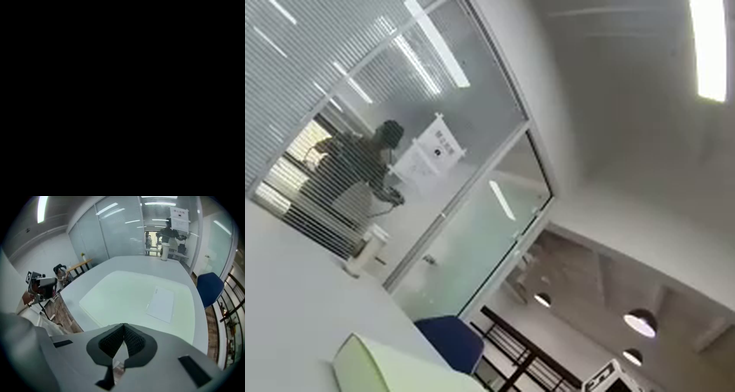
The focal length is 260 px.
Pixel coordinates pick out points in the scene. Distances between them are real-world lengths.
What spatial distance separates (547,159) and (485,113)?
0.885 metres

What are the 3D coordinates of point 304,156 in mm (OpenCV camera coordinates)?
(-892, -259, 1157)

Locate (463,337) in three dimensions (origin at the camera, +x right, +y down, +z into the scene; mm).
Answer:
(-111, 716, 1217)

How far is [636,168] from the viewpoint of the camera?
302.1 cm

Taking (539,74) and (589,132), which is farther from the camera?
(589,132)

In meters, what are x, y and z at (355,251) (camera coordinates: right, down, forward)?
(-0.443, 0.168, 0.789)

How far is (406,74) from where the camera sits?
1453 mm

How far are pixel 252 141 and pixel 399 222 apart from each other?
3.149ft

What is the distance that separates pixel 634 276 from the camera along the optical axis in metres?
4.932

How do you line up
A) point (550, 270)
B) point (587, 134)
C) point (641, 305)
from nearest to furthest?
point (587, 134)
point (641, 305)
point (550, 270)

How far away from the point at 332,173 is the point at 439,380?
126.5 cm

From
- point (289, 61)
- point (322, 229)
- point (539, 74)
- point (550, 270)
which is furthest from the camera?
point (550, 270)

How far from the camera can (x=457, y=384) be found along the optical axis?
1.329 ft

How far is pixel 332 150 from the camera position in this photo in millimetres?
1255

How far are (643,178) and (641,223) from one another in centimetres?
58.4

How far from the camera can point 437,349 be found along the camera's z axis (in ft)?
3.717

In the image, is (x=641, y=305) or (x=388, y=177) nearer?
(x=388, y=177)

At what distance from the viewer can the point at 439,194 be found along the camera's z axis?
181.9cm

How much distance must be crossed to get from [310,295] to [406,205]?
4.111ft

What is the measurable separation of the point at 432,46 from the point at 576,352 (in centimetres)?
594.7

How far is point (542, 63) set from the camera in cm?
220.8

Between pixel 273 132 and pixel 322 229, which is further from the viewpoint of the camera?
pixel 322 229

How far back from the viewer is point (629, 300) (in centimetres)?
518.4
